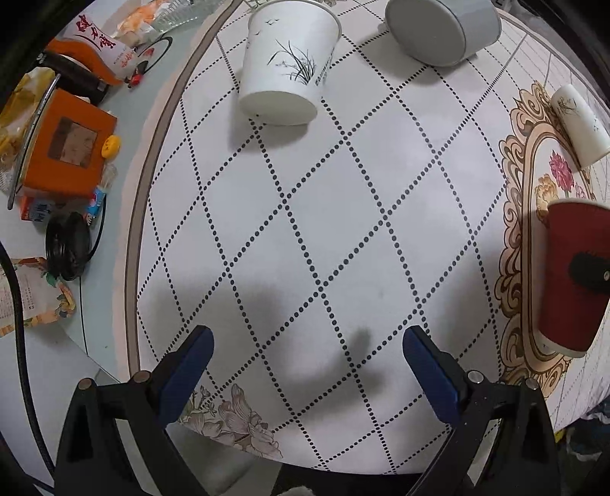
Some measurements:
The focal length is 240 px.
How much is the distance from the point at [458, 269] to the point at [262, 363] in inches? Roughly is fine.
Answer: 6
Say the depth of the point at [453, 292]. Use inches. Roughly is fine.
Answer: 5
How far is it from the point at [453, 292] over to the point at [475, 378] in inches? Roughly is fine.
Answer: 3
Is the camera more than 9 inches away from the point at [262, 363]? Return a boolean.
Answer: False
